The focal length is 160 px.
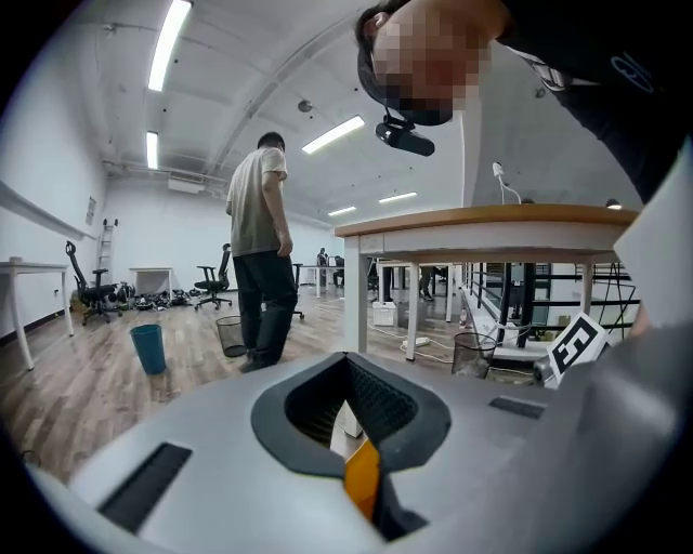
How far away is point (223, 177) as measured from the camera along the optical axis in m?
3.56

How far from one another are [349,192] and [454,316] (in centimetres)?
548.3

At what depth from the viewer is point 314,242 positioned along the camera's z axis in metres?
6.62

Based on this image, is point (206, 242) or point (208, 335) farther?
point (206, 242)

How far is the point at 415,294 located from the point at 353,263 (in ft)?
2.39

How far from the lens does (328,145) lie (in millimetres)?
3325

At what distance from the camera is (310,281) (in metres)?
6.52

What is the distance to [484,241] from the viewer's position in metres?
0.25

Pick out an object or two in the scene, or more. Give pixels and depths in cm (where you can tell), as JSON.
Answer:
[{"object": "person", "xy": [260, 249], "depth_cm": 74.8}, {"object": "blue bin", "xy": [148, 348]}, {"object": "wire basket", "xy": [230, 335]}]

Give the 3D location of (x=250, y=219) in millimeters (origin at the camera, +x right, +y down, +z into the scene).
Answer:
(-470, -277, 737)

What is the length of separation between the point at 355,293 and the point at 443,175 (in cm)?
579.1

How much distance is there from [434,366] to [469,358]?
33.5 centimetres

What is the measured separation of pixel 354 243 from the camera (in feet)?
1.42

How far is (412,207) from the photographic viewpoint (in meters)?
5.45

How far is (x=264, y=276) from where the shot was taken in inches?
30.43

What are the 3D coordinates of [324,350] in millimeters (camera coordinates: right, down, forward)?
(-153, 601, 1209)

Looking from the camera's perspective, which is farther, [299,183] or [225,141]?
[299,183]

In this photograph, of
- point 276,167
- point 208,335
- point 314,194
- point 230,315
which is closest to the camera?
point 276,167
